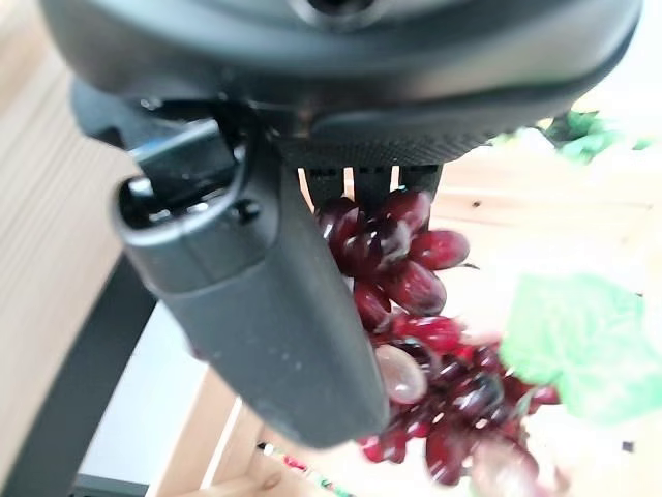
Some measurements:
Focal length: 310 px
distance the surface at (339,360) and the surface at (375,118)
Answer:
4.8 cm
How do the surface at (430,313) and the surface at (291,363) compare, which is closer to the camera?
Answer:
The surface at (291,363)
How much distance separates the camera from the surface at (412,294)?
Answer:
11.0 cm
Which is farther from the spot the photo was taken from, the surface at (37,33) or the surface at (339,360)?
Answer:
The surface at (37,33)
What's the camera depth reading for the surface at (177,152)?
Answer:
5.0 cm
